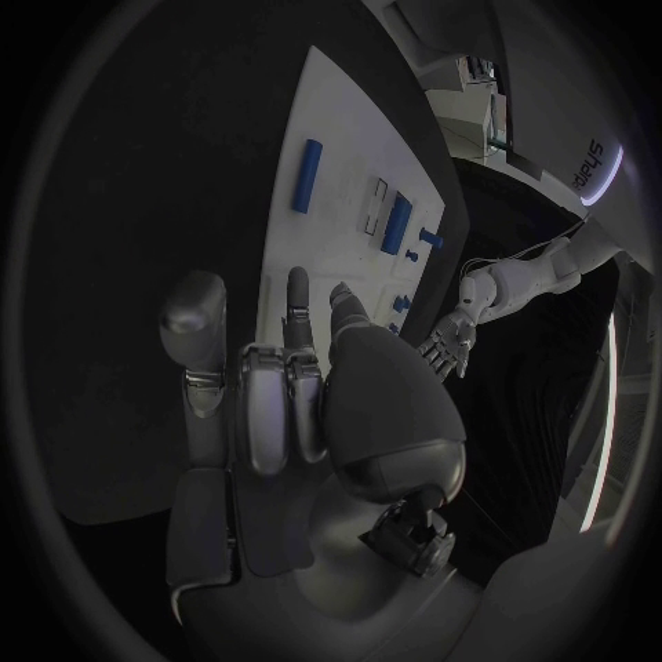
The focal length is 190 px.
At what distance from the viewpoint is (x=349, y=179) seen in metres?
0.17

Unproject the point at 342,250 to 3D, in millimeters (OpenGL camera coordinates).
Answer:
(20, 76, -213)

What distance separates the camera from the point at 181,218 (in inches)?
4.02

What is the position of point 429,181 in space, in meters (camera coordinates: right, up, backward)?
(0.187, 0.216, -0.264)

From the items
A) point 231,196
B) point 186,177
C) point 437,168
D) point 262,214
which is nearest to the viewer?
point 186,177

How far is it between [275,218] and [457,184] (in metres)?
0.48

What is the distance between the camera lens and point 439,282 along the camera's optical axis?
52.5 cm

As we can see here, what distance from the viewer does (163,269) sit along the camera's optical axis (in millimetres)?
108

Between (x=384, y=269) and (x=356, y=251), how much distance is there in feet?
0.26

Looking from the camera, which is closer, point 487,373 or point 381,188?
point 381,188

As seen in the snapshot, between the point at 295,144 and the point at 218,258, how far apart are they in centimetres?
10.1

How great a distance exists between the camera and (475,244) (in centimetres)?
90.0

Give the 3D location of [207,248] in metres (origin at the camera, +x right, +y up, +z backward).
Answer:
(-0.096, 0.053, -0.126)

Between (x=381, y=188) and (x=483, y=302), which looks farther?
(x=483, y=302)

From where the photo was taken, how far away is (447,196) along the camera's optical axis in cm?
33.6

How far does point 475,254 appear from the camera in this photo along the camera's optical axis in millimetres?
906

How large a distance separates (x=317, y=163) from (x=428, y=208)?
272mm

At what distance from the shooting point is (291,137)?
0.12m

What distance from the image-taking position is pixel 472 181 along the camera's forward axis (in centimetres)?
90.9

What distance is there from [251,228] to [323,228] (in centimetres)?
7.5

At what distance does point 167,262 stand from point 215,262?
0.04m

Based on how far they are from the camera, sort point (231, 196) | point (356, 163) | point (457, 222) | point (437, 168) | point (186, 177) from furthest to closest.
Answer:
1. point (457, 222)
2. point (437, 168)
3. point (356, 163)
4. point (231, 196)
5. point (186, 177)

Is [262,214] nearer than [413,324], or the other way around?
[262,214]
